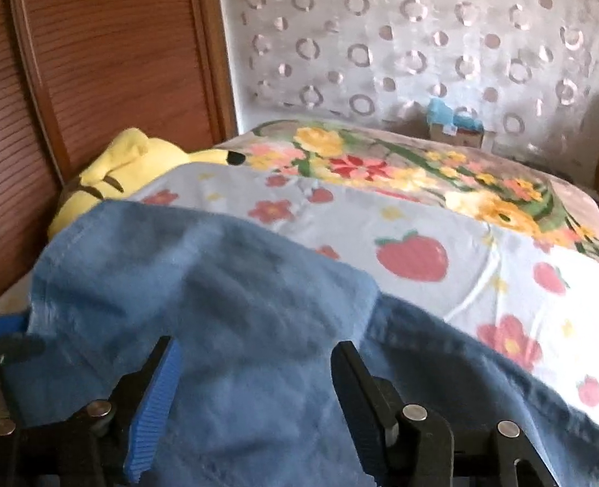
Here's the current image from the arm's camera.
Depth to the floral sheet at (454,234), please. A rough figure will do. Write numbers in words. thirty-six centimetres
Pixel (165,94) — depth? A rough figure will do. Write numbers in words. one hundred centimetres
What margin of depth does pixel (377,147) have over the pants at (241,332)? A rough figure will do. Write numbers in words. one hundred three centimetres
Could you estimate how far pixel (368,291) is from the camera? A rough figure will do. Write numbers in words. twenty-five centimetres
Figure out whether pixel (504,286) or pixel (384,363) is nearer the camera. pixel (384,363)
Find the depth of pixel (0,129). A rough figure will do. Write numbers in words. fifty-three centimetres
